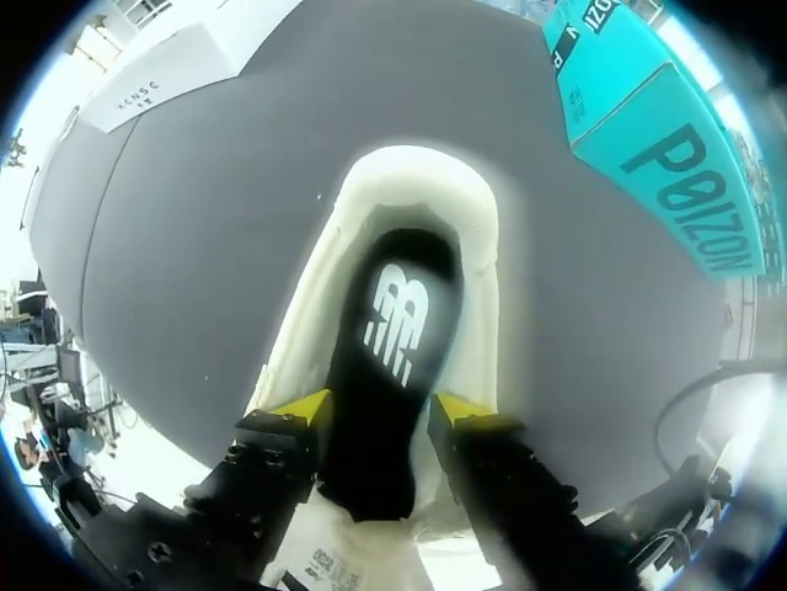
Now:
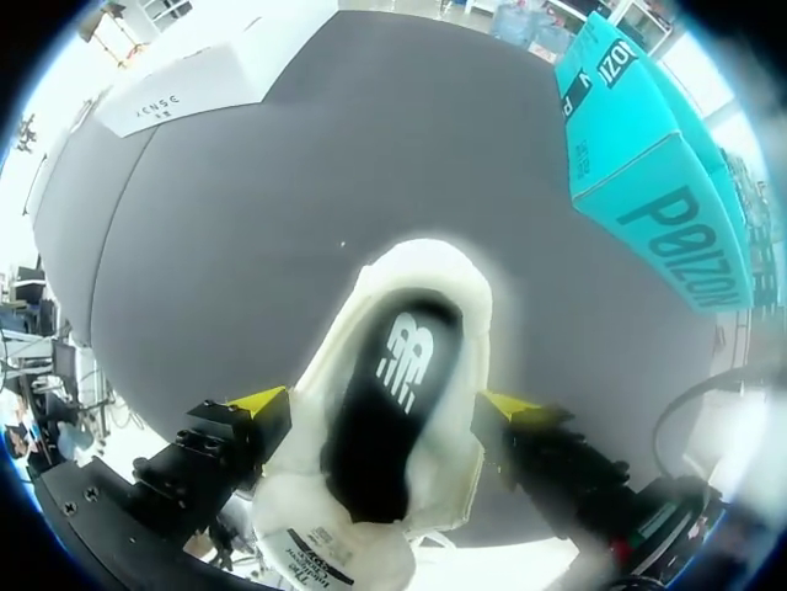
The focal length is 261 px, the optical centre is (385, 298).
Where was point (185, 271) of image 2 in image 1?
[166, 248]
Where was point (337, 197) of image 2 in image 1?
[316, 153]
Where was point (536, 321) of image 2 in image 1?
[544, 274]
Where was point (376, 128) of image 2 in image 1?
[355, 85]
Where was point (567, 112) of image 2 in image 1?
[557, 65]
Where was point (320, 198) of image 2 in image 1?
[298, 156]
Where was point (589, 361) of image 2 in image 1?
[604, 320]
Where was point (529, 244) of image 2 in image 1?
[528, 190]
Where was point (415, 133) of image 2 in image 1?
[396, 87]
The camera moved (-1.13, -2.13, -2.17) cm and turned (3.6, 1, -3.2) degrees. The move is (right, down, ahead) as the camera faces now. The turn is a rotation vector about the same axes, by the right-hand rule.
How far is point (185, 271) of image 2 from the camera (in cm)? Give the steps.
Same point in image 1: (166, 248)
Lens distortion: too large to triangulate
Estimated depth: about 20.1 cm
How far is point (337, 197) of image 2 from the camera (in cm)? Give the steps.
Same point in image 1: (316, 153)
Lens distortion: too large to triangulate
Estimated depth: about 20.4 cm
